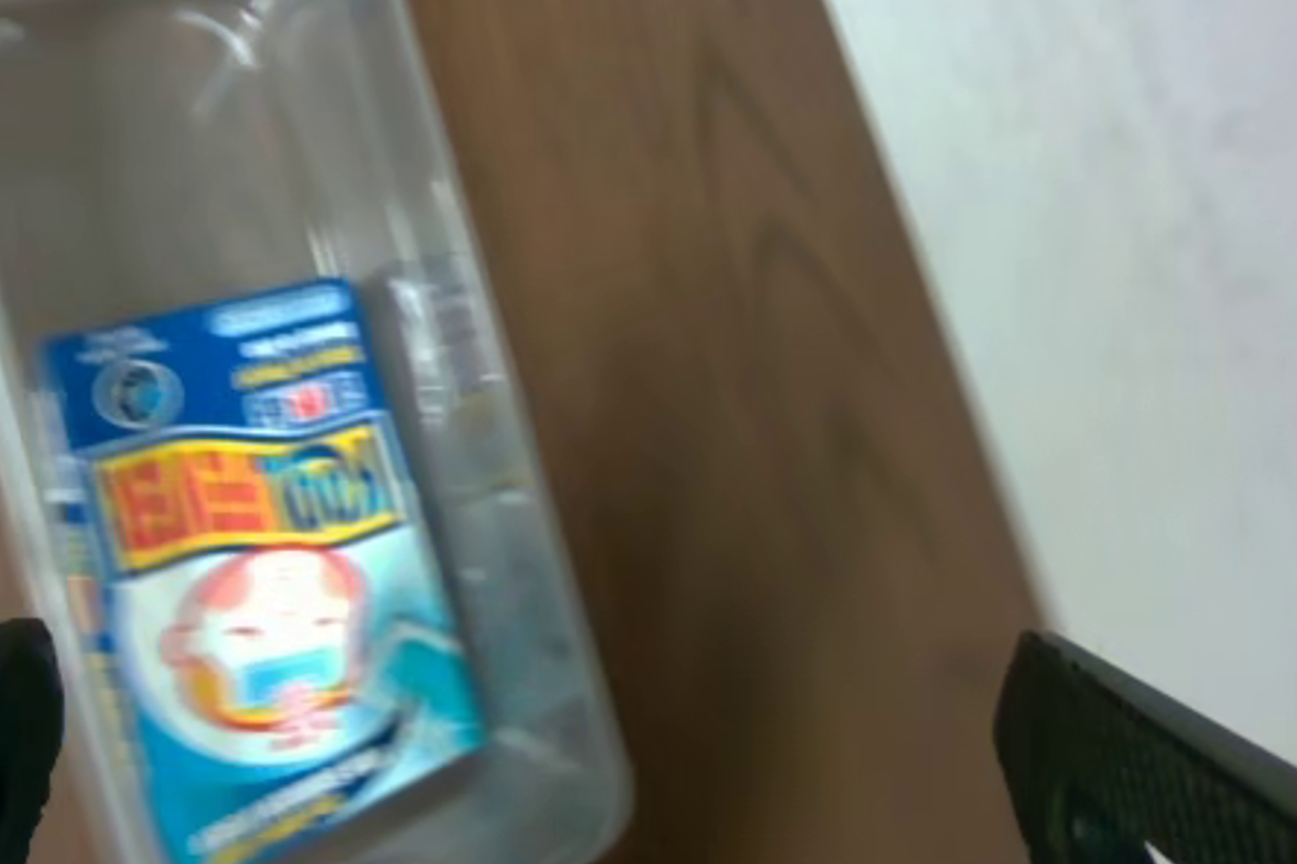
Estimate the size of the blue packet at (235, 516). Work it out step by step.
Actual size ≈ 17.0 cm
Edge pixels: (174, 312), (329, 828)
Apparent size = √((329 - 174)² + (828 - 312)²) = 539 px
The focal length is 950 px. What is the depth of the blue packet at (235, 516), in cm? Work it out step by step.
Depth = focal length · actual size / apparent size = 950 · 17.0 / 539 = 30.0 cm
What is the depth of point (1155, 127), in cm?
41.1
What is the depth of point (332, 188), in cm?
33.6
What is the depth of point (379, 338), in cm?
33.3
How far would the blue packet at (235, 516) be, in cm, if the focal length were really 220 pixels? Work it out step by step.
Depth = focal length · actual size / apparent size = 220 · 17.0 / 539 = 6.9 cm
